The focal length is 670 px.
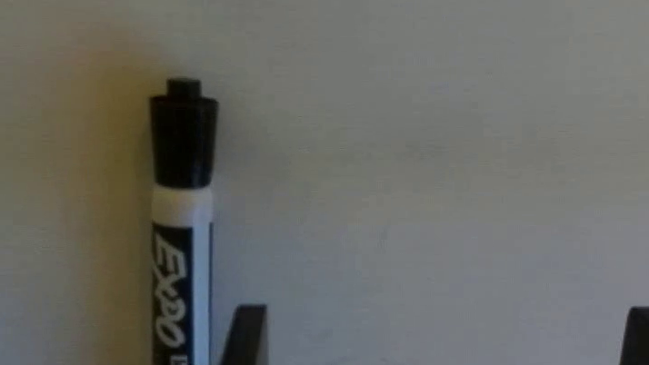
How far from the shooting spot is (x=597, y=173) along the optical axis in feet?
0.705

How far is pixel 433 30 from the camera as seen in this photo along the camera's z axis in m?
0.193

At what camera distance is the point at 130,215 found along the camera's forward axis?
19.6 centimetres

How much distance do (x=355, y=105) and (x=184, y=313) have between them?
78 millimetres

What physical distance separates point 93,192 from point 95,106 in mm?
25

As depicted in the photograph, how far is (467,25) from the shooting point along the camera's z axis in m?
0.194

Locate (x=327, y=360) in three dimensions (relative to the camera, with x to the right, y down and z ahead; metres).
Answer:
(0.001, 0.059, 0.219)

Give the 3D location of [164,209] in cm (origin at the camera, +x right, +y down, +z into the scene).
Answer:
(-4.3, 0.7, 18.1)

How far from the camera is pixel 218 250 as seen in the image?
203 mm

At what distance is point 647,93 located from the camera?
0.208 metres

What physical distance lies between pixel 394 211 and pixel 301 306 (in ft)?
0.140

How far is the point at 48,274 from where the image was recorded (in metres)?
0.197

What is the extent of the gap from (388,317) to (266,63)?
91 mm

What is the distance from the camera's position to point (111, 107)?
18.6 cm

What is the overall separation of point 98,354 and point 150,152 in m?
0.068

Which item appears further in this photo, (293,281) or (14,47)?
(293,281)

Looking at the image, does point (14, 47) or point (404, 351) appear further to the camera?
point (404, 351)

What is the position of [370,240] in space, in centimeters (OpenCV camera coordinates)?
(1.4, 1.8, 20.9)

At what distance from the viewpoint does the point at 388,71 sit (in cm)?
19.5

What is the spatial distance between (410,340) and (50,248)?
11.8 centimetres
